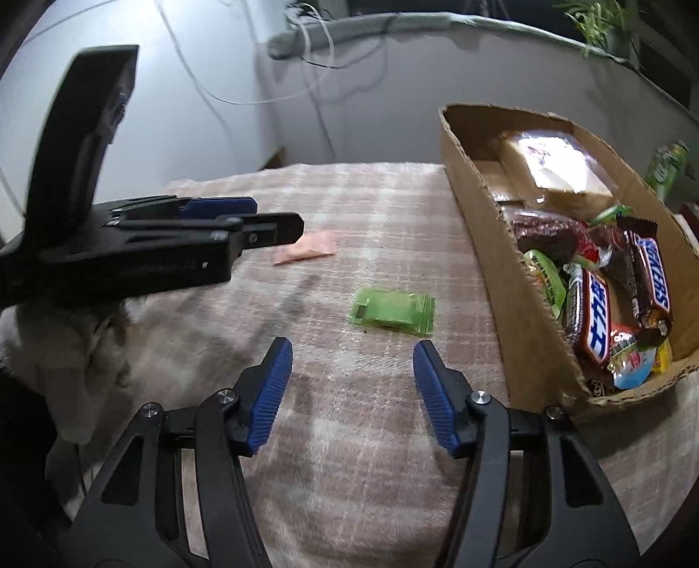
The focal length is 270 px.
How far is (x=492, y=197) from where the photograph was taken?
10.4 centimetres

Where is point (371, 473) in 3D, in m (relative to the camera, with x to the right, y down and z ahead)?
(0.009, 0.087, 0.096)

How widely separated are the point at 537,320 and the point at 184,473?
18.2 cm

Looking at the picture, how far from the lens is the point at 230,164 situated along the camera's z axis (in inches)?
19.41

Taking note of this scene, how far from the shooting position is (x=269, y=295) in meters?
0.172

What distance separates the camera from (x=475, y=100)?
456 mm

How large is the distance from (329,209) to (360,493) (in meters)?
0.201

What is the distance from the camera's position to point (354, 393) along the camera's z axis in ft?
0.405

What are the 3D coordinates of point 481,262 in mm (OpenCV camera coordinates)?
(80, -8, 153)

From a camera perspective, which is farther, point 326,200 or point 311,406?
point 326,200

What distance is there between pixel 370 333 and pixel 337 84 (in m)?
0.605

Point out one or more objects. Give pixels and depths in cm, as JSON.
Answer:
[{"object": "wrapped sandwich", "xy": [559, 166], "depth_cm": 15.6}, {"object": "pink packet", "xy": [306, 251], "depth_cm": 18.6}, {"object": "long cardboard box", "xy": [503, 271], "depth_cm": 10.5}, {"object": "green packet", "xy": [393, 313], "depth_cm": 14.5}]

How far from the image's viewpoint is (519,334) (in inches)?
3.58

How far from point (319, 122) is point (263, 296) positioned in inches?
23.27

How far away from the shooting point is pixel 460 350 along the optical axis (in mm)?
128

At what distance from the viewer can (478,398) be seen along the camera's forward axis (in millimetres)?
72

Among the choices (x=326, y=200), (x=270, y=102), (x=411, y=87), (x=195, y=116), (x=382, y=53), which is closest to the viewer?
(x=326, y=200)

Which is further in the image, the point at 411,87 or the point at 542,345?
the point at 411,87
